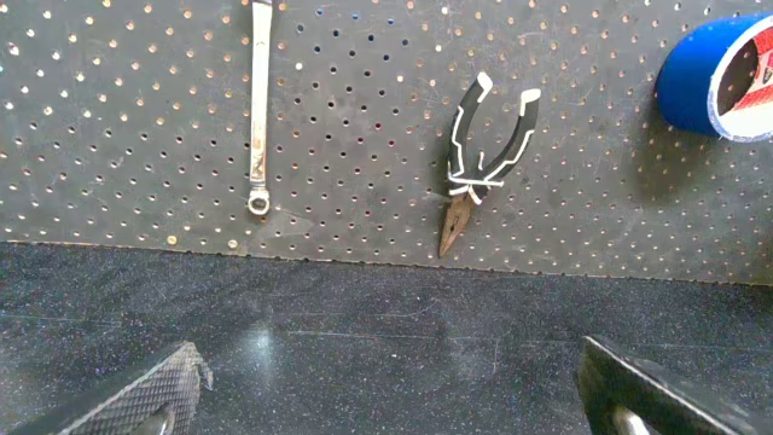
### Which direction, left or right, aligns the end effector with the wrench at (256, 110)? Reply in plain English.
With respect to the fingers, the wrench at (256, 110) is located on the left.

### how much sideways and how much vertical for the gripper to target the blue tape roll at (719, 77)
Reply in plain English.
Aligning the claw with the blue tape roll at (719, 77) in the end effector's frame takes 22.9 cm right and 4.0 cm up.

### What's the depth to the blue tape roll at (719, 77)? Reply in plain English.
Looking through the camera, the blue tape roll at (719, 77) is about 27.8 cm away.

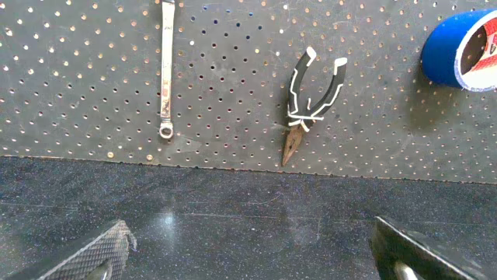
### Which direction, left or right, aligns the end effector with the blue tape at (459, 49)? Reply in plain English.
With respect to the fingers, the blue tape at (459, 49) is located on the right.

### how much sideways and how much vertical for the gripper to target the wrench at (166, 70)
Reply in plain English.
Aligning the claw with the wrench at (166, 70) in the end effector's frame takes 10.6 cm left and 1.6 cm up.

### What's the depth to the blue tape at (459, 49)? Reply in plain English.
Looking through the camera, the blue tape at (459, 49) is about 27.8 cm away.

